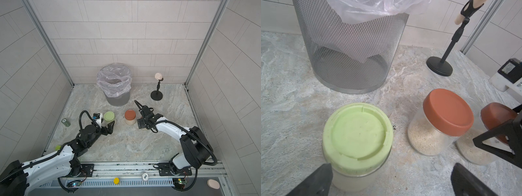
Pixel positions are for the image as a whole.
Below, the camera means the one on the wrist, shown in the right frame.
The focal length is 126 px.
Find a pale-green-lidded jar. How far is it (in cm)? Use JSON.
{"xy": [356, 134], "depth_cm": 14.6}
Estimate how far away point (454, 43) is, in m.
0.47
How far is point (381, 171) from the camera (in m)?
0.22
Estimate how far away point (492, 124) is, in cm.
22.7
